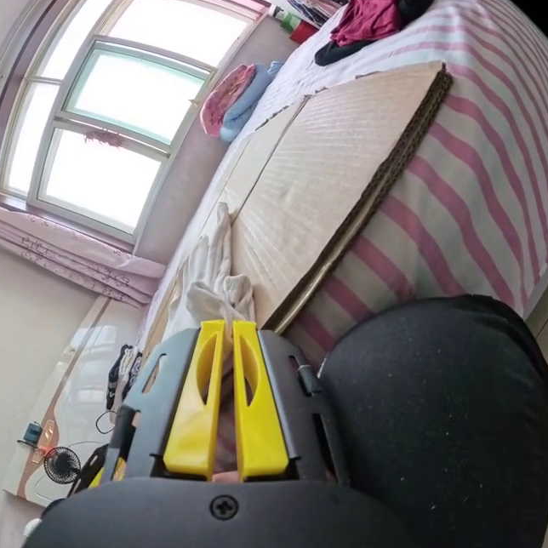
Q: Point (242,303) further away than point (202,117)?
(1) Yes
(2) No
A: 2
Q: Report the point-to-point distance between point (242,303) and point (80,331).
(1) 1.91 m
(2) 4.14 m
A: 2
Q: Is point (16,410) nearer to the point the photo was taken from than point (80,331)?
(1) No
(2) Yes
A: 2
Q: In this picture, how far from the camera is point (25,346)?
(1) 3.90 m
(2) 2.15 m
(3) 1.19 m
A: 2
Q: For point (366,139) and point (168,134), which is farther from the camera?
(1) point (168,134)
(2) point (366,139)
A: 1
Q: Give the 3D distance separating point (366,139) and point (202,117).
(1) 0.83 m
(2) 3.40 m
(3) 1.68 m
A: 2
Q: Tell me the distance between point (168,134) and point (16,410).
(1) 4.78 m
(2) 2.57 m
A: 1
